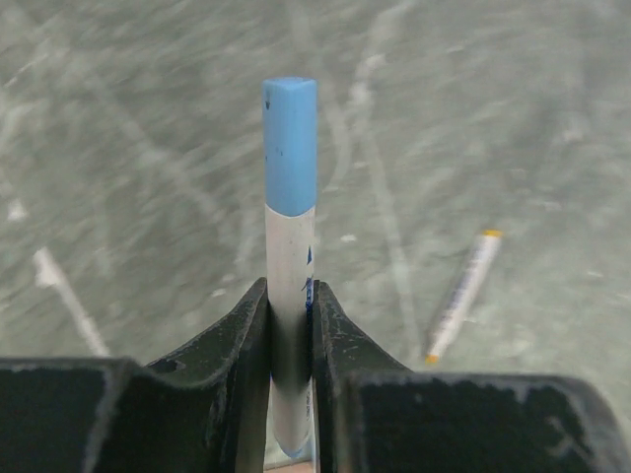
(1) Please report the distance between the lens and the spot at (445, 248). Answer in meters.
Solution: 0.311
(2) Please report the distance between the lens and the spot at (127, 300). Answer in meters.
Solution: 0.239
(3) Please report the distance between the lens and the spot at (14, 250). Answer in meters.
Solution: 0.226
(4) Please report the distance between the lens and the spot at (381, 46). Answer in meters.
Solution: 0.325
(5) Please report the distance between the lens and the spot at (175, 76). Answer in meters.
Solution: 0.271
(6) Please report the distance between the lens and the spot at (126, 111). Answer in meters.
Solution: 0.257
